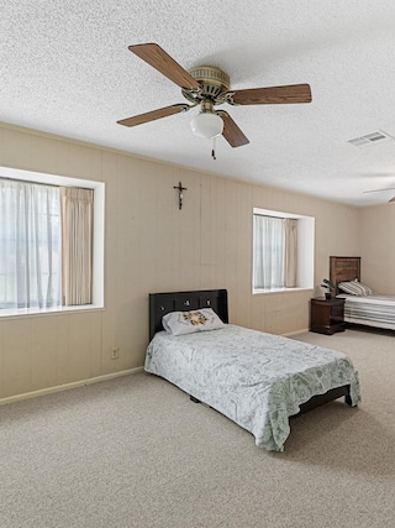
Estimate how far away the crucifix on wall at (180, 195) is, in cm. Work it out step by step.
Opposite edges: (175, 184), (181, 209)
Physical size ~ 31.2 cm
Size in the image = sqrt((181 - 175)**2 + (209 - 184)**2) = 26 px
Focal length ~ 340 px
Depth = focal length * physical size / size in the image = 340 * 31.2 / 26 = 408.0 cm
